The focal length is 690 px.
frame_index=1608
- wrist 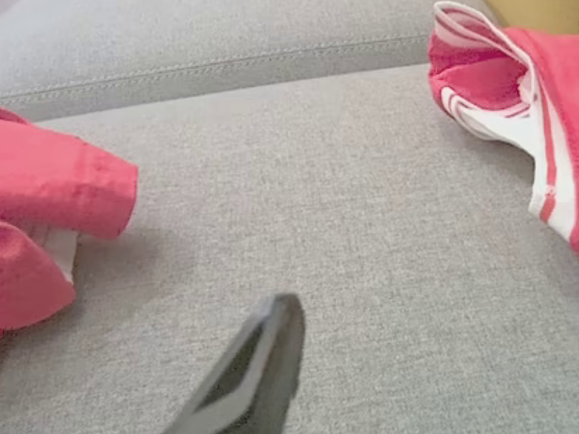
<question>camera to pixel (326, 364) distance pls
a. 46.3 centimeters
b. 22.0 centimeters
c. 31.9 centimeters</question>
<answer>b.</answer>
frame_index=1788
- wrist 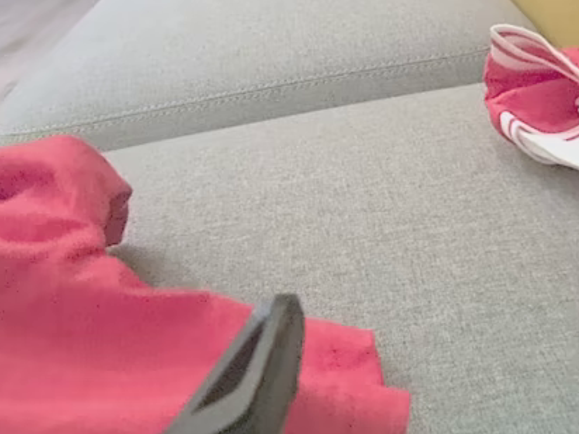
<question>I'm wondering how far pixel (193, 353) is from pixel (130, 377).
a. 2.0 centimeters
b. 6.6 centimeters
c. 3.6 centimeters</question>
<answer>a.</answer>
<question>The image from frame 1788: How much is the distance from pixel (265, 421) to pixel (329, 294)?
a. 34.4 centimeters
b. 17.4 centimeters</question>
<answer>b.</answer>
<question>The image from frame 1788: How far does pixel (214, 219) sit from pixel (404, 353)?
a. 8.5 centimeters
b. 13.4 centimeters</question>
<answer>b.</answer>
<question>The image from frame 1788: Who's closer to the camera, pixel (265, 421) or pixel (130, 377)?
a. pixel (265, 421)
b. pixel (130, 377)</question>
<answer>a.</answer>
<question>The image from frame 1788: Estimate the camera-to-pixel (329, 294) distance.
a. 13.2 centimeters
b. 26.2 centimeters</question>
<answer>b.</answer>
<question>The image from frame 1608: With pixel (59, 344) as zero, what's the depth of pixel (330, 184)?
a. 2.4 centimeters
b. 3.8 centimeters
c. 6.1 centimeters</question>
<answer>c.</answer>
